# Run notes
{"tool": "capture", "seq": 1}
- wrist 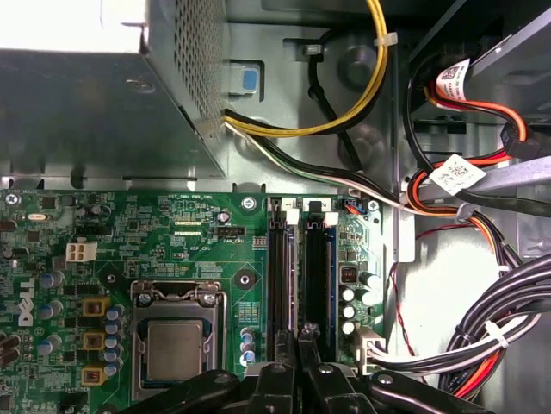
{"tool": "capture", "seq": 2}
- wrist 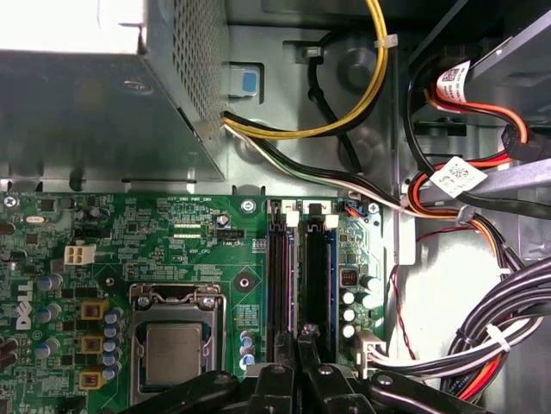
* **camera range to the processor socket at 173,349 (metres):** 0.185
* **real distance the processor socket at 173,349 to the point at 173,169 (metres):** 0.098
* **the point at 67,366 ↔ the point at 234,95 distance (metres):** 0.182
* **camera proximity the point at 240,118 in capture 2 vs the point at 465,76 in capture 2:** point at 465,76 in capture 2
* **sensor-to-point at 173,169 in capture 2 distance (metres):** 0.163
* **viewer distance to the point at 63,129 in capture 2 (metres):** 0.099
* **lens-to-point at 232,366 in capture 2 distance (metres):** 0.191
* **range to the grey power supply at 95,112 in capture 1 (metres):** 0.086
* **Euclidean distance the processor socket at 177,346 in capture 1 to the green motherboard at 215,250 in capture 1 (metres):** 0.056
